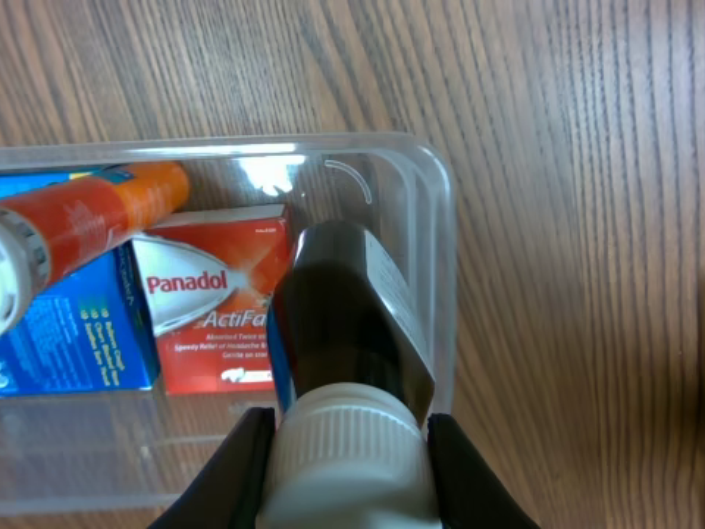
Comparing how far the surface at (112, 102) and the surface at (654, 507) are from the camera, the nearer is the surface at (112, 102).
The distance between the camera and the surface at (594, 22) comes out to 22.6 cm.
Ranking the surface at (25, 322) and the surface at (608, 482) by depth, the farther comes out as the surface at (608, 482).
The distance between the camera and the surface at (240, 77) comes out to 22.8 cm.
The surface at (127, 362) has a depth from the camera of 23.6 cm.
